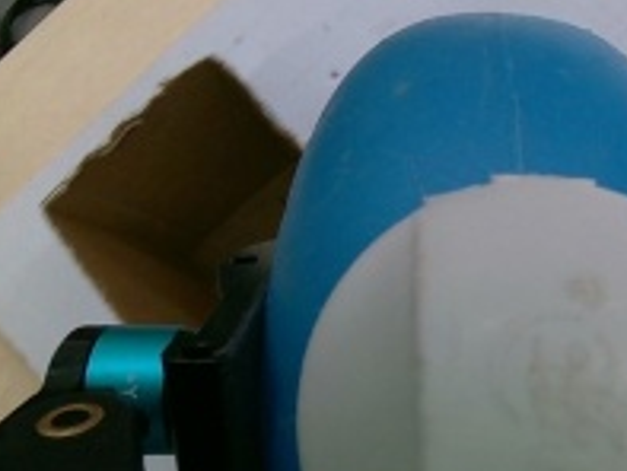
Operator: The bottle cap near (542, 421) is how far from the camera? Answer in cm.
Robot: 5.0 cm
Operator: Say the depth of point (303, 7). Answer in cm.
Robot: 46.9 cm
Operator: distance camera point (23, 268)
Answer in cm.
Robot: 48.1 cm
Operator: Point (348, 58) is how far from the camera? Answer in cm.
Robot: 45.8 cm
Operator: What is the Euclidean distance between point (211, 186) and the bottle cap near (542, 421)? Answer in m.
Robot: 0.360 m
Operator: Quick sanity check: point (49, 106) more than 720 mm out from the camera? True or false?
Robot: False
